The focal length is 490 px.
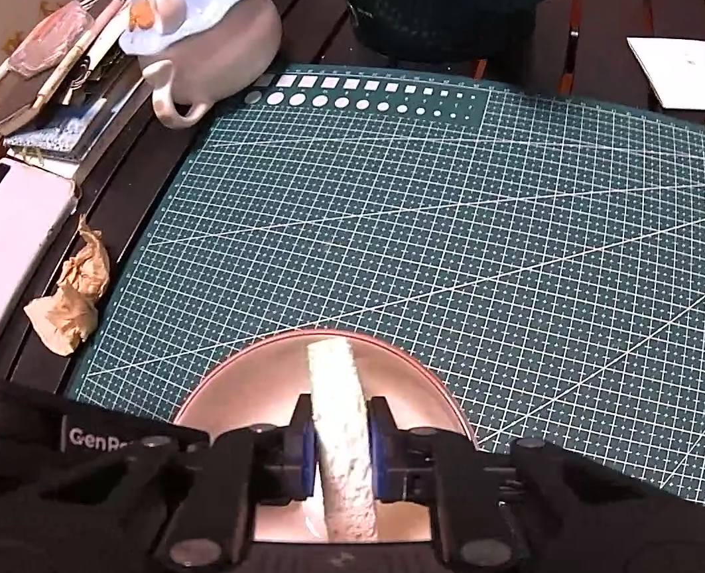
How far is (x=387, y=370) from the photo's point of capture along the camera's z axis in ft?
0.545

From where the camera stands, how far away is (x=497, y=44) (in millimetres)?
295

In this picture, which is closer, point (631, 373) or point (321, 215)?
point (631, 373)

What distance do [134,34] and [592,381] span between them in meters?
0.344

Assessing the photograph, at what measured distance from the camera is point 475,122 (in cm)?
27.8

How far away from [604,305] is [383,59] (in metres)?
0.225

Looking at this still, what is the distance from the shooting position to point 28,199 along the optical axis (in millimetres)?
346

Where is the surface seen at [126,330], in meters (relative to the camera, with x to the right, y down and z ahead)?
(-0.136, 0.026, 0.274)

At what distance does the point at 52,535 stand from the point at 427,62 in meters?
0.336

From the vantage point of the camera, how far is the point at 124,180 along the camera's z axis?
0.336m

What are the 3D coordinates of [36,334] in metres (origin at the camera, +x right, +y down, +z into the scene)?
(-0.222, 0.033, 0.295)

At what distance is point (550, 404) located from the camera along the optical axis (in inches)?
7.92

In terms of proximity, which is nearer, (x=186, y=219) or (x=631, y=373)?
(x=631, y=373)

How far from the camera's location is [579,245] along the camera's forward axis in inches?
9.03

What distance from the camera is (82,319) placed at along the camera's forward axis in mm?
265

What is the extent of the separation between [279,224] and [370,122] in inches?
3.42

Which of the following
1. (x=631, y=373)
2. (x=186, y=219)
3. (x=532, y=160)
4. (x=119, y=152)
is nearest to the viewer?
(x=631, y=373)

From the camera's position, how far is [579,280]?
0.727 feet

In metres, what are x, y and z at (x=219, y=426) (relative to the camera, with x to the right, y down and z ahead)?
(-0.050, 0.053, 0.177)

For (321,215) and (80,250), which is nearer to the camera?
(321,215)

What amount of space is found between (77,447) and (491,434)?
164mm

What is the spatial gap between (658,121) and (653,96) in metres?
0.027

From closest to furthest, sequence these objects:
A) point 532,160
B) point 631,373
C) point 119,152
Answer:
point 631,373, point 532,160, point 119,152
